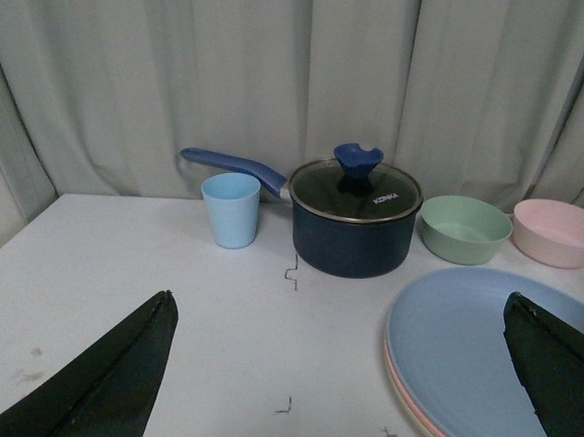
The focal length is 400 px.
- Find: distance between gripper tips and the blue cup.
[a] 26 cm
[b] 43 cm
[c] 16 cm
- b
